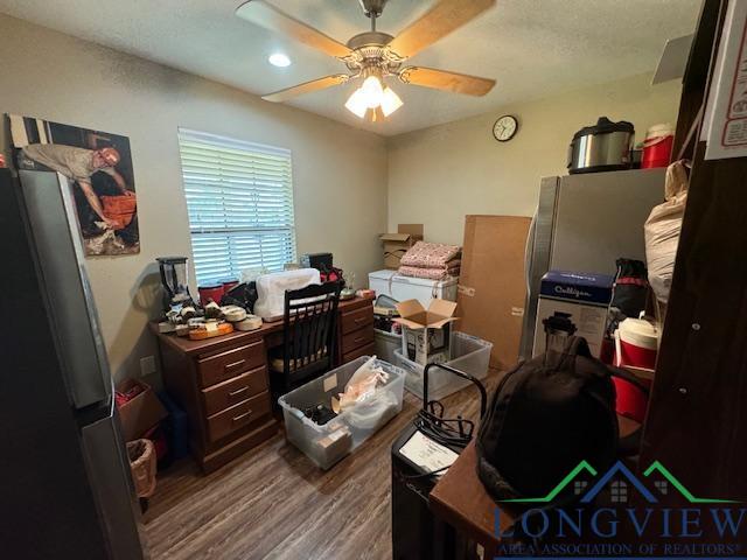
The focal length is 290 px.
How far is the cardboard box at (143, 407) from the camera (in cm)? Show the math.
Edge pixels: (129, 380), (145, 437)
Actual size ≈ 33.5 cm
Size in the image = √((145 − 129)² + (437 − 380)²) = 59 px
Depth = focal length × actual size / size in the image = 290 × 33.5 / 59 = 164.7 cm
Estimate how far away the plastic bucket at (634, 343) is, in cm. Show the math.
Edge pixels: (637, 318), (637, 367)
Actual size ≈ 12.9 cm
Size in the image = 367 − 318 = 49 px
Depth = focal length × actual size / size in the image = 290 × 12.9 / 49 = 76.3 cm
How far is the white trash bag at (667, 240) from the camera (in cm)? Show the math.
Edge pixels: (683, 160), (658, 300)
Actual size ≈ 37.9 cm
Size in the image = √((683 − 658)² + (300 − 160)²) = 142 px
Depth = focal length × actual size / size in the image = 290 × 37.9 / 142 = 77.4 cm
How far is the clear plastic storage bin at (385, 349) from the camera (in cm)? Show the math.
Edge pixels: (388, 332), (388, 362)
Actual size ≈ 28.6 cm
Size in the image = 362 − 332 = 30 px
Depth = focal length × actual size / size in the image = 290 × 28.6 / 30 = 276.5 cm
